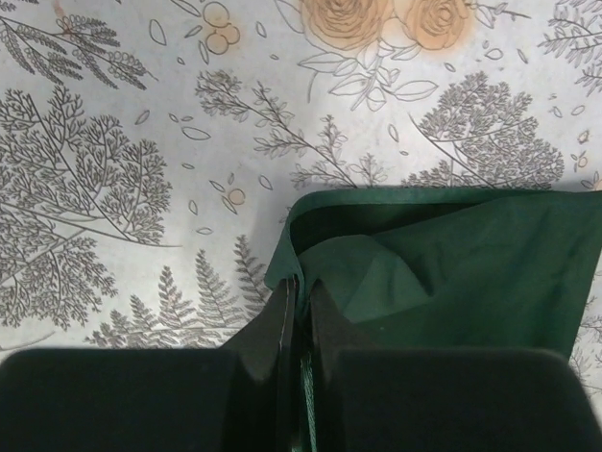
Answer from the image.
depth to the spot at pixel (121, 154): 0.168 metres
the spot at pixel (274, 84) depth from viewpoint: 0.169 metres
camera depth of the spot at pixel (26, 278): 0.179 metres
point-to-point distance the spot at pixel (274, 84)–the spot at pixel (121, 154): 0.068 metres
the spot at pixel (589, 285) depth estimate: 0.242 metres
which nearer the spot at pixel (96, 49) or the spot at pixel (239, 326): the spot at pixel (96, 49)
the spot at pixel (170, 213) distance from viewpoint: 0.181 metres
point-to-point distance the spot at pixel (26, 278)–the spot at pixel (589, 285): 0.299 metres
